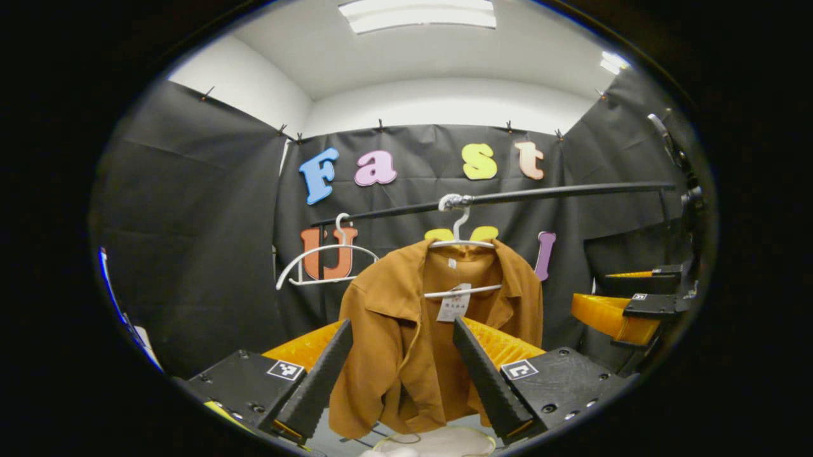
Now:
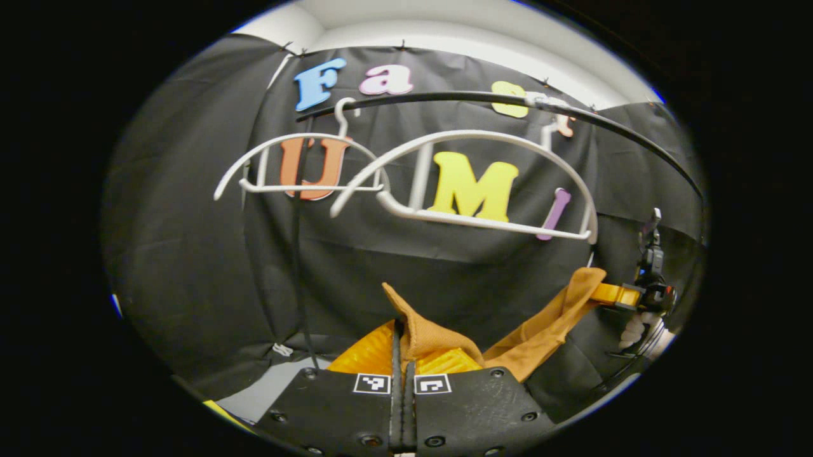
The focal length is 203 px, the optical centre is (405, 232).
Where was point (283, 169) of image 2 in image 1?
[308, 260]
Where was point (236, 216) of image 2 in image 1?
[269, 292]
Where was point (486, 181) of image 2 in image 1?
hidden
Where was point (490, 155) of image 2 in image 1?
[472, 223]
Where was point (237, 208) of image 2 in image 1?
[270, 286]
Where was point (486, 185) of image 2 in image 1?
hidden
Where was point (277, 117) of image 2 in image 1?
[293, 209]
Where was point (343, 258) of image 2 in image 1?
hidden
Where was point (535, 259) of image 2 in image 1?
hidden
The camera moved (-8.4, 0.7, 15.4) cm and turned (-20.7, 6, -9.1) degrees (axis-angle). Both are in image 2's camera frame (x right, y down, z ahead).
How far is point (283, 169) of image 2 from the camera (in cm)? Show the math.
Match in image 1: (308, 260)
Lens distortion: too large to triangulate
Depth ≈ 64.9 cm
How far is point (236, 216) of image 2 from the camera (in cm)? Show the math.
Match in image 1: (269, 292)
Lens distortion: too large to triangulate
Depth ≈ 59.5 cm
